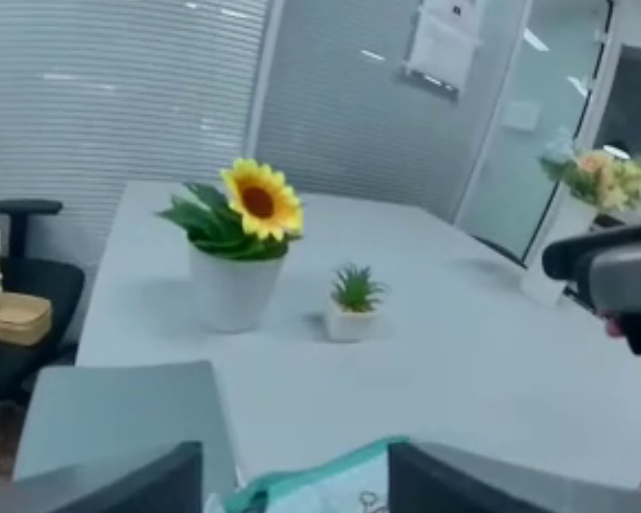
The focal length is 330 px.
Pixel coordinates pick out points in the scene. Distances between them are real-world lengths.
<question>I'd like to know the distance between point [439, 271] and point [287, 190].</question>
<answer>approx. 44.8 cm</answer>
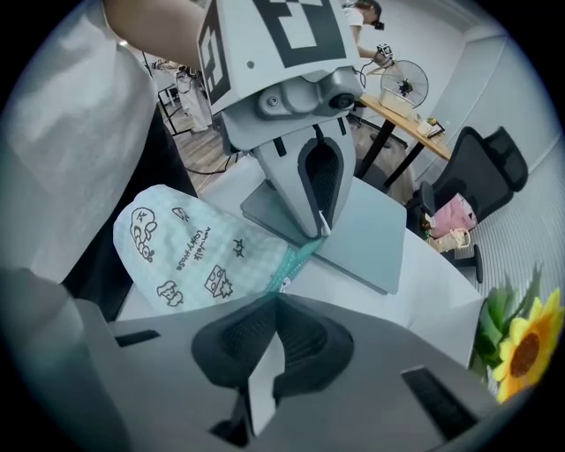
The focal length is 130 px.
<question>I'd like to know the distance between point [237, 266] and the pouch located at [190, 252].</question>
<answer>approx. 4.2 cm</answer>
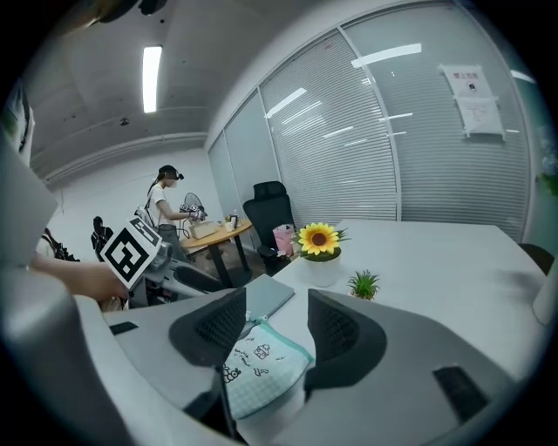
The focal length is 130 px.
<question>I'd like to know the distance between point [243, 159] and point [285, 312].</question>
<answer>approx. 195.8 cm</answer>
